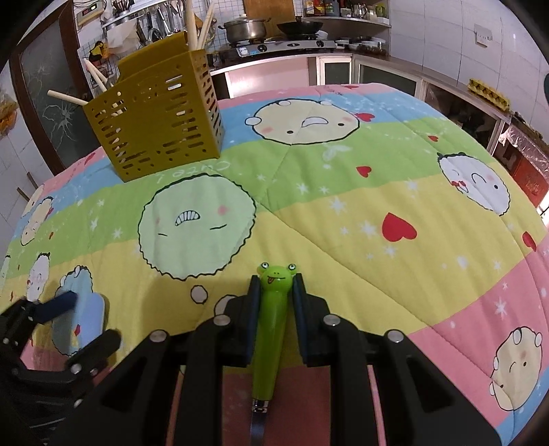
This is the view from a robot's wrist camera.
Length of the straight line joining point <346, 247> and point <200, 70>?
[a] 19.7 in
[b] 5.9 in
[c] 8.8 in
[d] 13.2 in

c

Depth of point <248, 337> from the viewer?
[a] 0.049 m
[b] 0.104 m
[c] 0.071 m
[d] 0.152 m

c

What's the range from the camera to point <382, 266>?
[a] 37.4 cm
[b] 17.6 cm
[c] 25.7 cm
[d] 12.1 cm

d

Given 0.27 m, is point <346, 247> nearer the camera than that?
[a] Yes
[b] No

a

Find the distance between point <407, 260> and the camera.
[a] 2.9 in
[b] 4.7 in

b

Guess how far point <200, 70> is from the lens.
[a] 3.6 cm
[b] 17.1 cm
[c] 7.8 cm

b

